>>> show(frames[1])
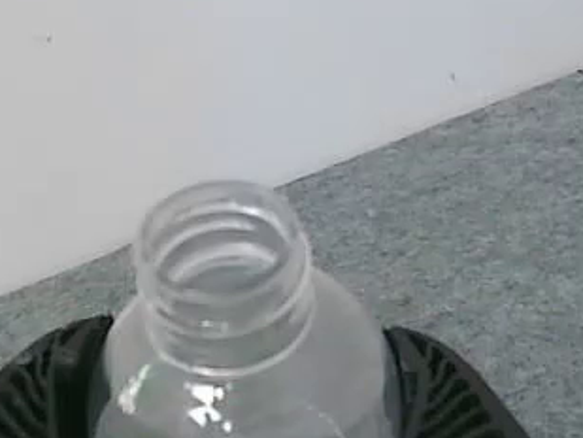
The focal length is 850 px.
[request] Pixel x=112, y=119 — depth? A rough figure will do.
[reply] Pixel x=112, y=119 has a depth from the camera of 47 centimetres.
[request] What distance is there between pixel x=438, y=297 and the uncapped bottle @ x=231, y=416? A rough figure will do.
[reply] The distance of pixel x=438, y=297 from the uncapped bottle @ x=231, y=416 is about 30 centimetres.
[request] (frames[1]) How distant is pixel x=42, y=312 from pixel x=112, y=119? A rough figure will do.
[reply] Pixel x=42, y=312 lies at a distance from pixel x=112, y=119 of about 11 centimetres.
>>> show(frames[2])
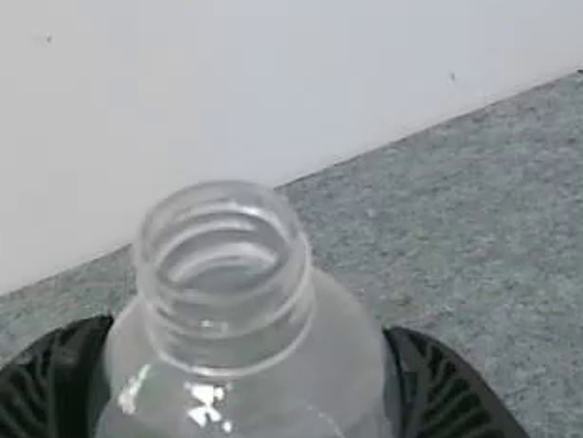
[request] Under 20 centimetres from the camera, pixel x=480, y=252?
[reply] no
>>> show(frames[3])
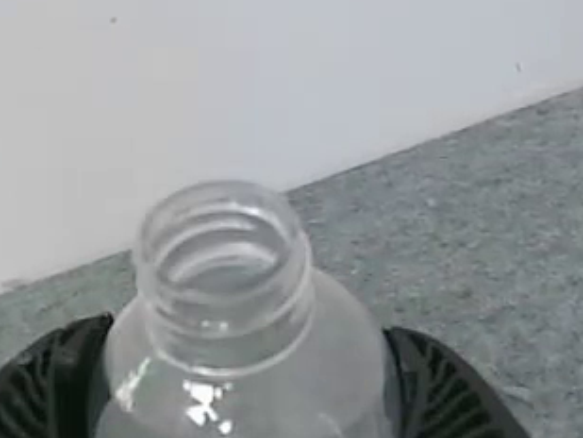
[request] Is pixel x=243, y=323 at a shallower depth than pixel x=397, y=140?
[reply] yes
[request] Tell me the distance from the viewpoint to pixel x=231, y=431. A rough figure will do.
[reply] The image puts pixel x=231, y=431 at a depth of 11 centimetres.
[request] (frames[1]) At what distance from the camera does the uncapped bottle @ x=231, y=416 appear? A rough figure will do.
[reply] The uncapped bottle @ x=231, y=416 sits 11 centimetres from the camera.
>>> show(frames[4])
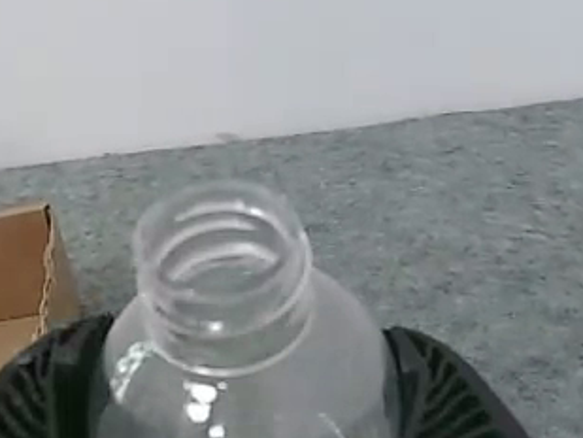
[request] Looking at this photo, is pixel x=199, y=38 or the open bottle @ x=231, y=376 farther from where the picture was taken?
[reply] Between pixel x=199, y=38 and the open bottle @ x=231, y=376, the greater distance from the camera belongs to pixel x=199, y=38.
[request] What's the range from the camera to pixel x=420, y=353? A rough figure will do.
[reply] The z-distance from the camera to pixel x=420, y=353 is 12 centimetres.
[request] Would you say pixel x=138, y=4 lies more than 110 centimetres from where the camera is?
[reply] no
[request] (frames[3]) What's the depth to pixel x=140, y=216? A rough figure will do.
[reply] From the lens, pixel x=140, y=216 is about 50 centimetres away.
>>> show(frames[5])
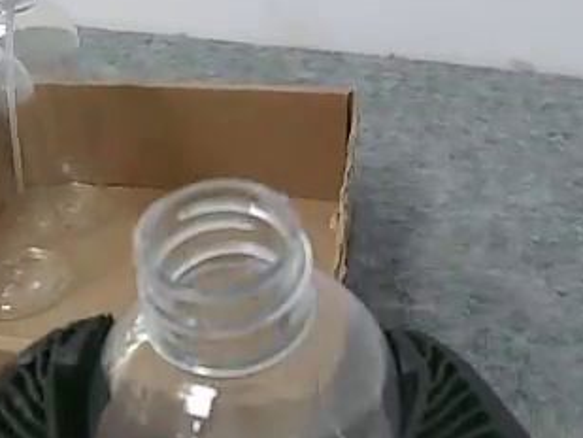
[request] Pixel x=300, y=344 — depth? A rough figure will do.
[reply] The image puts pixel x=300, y=344 at a depth of 11 centimetres.
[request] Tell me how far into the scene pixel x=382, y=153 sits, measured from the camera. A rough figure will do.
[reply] From the viewpoint of this photo, pixel x=382, y=153 is 40 centimetres away.
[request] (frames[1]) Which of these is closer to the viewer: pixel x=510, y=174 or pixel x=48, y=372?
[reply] Of pixel x=510, y=174 and pixel x=48, y=372, the camera is closer to pixel x=48, y=372.
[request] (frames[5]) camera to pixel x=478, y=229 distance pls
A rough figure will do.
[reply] Pixel x=478, y=229 sits 35 centimetres from the camera.
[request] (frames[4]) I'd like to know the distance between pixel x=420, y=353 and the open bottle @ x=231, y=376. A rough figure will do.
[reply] As the crow flies, pixel x=420, y=353 to the open bottle @ x=231, y=376 is 3 centimetres.
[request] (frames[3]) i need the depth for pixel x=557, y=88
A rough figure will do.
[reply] The range from the camera to pixel x=557, y=88 is 55 centimetres.
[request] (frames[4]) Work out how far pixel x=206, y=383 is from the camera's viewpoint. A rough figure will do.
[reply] Pixel x=206, y=383 appears at a camera distance of 11 centimetres.
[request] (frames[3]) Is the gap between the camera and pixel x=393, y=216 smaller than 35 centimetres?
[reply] no
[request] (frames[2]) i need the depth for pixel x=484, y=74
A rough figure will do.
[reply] The z-distance from the camera to pixel x=484, y=74 is 55 centimetres.
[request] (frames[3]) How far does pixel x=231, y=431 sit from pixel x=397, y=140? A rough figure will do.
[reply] Going straight from pixel x=397, y=140 to pixel x=231, y=431 covers 43 centimetres.
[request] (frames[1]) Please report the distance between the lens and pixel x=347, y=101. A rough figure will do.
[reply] From where the picture was taken, pixel x=347, y=101 is about 52 centimetres away.
